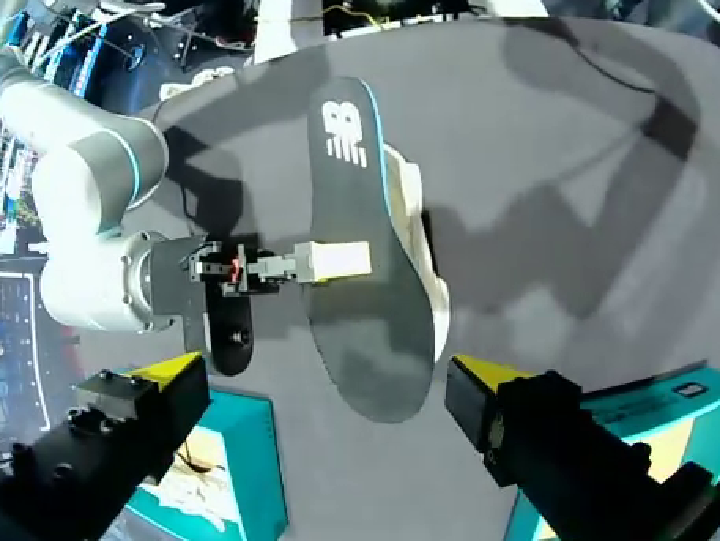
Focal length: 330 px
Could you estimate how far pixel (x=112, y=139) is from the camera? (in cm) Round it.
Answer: approx. 26cm
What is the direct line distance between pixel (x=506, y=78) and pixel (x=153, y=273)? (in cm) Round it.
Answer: approx. 52cm
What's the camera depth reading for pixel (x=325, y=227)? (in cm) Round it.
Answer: approx. 24cm
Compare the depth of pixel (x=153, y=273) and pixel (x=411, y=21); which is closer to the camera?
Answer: pixel (x=153, y=273)
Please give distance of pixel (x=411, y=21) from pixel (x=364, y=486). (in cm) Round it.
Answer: approx. 100cm
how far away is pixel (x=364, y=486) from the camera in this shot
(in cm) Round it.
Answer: approx. 47cm
